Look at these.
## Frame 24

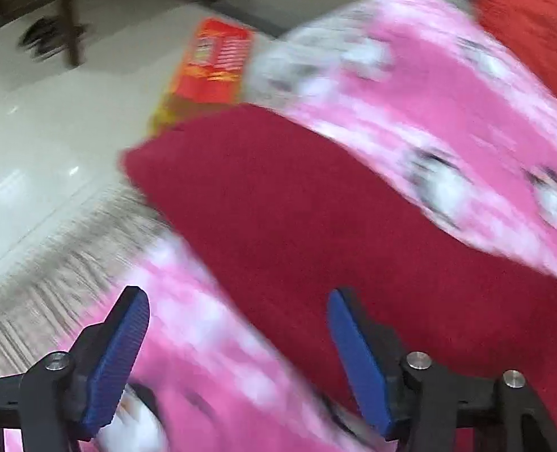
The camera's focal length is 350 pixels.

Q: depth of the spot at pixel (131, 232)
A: ~177 millimeters
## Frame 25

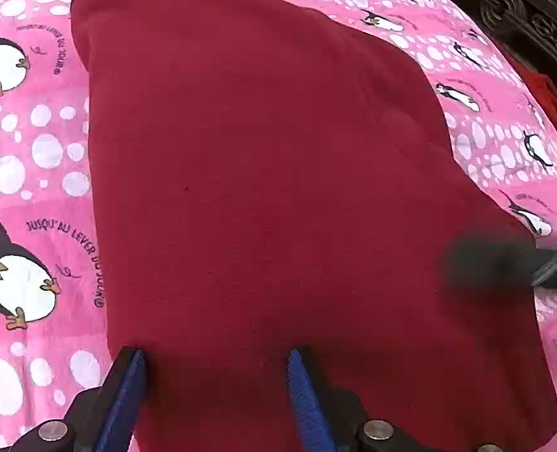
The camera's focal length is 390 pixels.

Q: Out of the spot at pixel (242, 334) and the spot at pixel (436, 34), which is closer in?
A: the spot at pixel (242, 334)
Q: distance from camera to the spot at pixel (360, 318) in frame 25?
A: ~131 millimeters
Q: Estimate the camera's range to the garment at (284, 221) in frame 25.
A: ~133 millimeters
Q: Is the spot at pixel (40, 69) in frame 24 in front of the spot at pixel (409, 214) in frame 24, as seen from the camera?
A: no
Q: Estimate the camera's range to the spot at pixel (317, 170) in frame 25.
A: ~145 millimeters
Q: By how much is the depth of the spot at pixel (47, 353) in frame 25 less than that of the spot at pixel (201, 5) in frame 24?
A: 1311 millimeters
